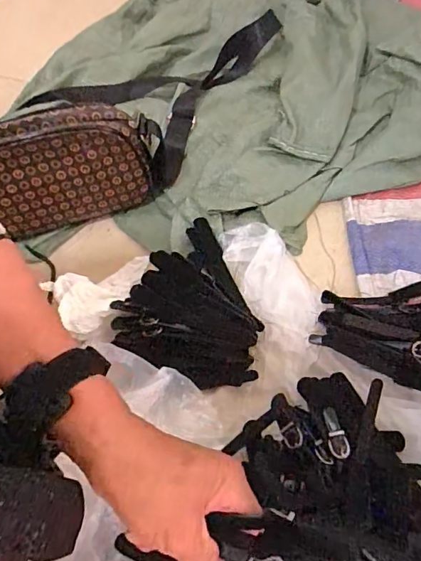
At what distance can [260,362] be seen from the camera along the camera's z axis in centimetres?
46.8

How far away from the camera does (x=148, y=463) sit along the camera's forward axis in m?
0.264

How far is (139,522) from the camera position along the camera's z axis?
0.254 m

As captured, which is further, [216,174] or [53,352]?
[216,174]

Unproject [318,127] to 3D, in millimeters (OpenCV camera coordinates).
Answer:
(165, -233, 647)

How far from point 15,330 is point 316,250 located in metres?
0.364

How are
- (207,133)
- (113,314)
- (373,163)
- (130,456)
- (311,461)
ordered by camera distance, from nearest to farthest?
1. (130,456)
2. (311,461)
3. (113,314)
4. (373,163)
5. (207,133)

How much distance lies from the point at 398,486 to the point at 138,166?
433 mm

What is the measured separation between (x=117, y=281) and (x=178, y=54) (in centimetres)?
43.6

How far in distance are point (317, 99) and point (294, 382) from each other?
42.3 centimetres

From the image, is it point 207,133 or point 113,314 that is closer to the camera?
point 113,314

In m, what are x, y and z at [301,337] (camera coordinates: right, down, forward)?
(0.095, 0.058, 0.461)

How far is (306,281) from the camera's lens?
49.4 cm

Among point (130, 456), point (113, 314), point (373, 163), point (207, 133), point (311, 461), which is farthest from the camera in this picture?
point (207, 133)

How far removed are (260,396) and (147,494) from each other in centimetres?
22.1

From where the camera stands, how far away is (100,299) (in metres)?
0.526

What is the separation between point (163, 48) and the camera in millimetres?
734

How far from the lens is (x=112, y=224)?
0.600 metres

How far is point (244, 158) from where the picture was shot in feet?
1.926

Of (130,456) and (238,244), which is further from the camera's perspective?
(238,244)

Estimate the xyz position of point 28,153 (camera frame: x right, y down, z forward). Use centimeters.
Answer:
(-20.0, -14.2, 50.2)

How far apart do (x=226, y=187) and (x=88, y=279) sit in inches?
8.19

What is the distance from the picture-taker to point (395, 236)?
52.6 cm
